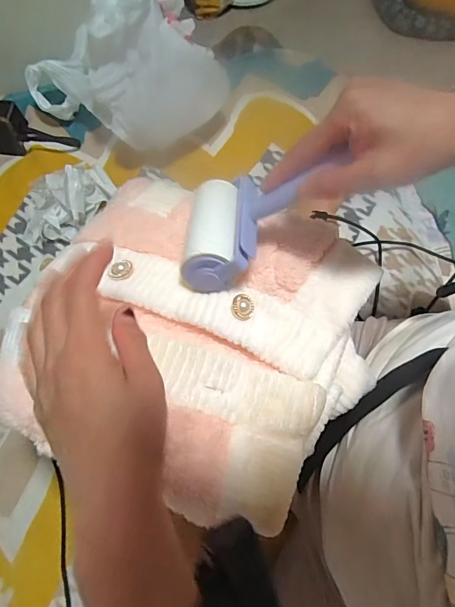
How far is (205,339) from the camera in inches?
12.74

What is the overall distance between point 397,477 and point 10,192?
68.0cm

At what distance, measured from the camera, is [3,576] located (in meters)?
0.484

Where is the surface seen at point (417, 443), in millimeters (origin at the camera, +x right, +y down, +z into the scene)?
(148, 109, 300)

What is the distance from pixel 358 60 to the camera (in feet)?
4.812

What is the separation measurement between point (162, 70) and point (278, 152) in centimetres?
21.6

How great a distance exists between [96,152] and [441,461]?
67.4 cm

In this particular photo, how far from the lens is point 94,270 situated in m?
0.250

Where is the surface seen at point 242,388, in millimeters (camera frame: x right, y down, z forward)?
(13, 68, 312)

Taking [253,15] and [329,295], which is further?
[253,15]

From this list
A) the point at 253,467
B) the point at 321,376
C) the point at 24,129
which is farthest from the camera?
the point at 24,129

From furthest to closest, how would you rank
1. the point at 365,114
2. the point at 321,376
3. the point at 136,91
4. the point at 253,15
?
1. the point at 253,15
2. the point at 136,91
3. the point at 321,376
4. the point at 365,114

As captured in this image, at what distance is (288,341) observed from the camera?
12.69 inches

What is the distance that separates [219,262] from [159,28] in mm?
429

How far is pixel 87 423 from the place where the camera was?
21.2 cm

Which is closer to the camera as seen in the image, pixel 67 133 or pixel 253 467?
pixel 253 467

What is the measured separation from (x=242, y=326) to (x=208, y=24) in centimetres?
158.2

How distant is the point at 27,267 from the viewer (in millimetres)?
610

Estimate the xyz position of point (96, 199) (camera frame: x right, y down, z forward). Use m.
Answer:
(-0.205, -0.163, 0.619)

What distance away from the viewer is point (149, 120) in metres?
0.600

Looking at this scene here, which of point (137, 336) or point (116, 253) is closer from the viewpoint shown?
point (137, 336)

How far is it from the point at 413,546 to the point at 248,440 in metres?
0.136

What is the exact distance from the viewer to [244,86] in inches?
27.36
